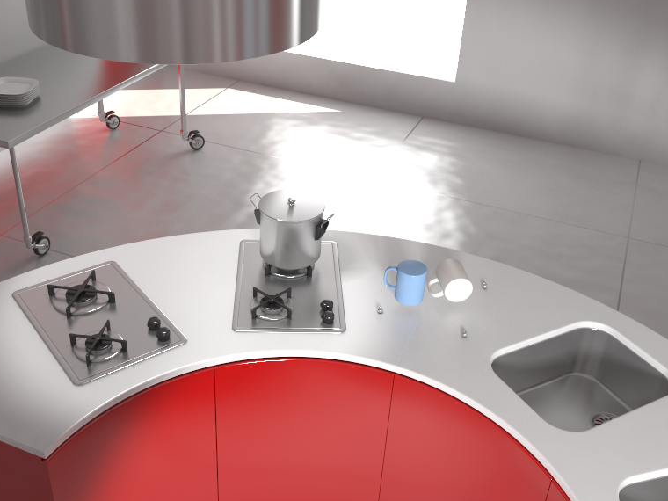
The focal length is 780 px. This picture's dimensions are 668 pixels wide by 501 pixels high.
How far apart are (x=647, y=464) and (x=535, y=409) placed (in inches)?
16.5

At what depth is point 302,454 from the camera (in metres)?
2.19

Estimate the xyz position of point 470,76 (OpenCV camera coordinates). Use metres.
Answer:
(0.94, -1.20, 5.35)

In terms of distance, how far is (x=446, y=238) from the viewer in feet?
13.8

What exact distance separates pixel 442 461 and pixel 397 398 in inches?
7.9

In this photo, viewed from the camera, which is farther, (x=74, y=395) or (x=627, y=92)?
(x=627, y=92)

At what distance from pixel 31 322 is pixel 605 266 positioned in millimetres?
2990

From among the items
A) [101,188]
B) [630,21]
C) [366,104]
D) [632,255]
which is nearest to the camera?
[632,255]

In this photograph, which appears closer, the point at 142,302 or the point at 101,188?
the point at 142,302

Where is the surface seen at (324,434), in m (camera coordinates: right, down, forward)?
(-0.03, 0.50, 2.14)

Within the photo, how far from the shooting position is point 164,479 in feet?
6.76

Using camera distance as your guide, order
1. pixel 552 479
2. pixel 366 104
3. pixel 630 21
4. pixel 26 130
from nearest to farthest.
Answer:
pixel 552 479, pixel 26 130, pixel 630 21, pixel 366 104

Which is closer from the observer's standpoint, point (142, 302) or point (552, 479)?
point (552, 479)

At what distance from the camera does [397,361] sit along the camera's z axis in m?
1.97

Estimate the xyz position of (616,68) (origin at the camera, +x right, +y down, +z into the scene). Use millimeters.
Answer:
(1804, -1159, 4967)

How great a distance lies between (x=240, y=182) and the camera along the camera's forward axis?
4.62 metres

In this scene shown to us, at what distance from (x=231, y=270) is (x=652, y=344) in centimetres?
118

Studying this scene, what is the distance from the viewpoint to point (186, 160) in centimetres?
483

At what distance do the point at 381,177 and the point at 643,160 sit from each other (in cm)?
181

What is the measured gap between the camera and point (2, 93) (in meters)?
3.64

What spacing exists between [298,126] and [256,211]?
3.22 metres

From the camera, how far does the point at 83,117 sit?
5303mm

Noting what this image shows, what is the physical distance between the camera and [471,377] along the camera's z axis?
1.94 metres
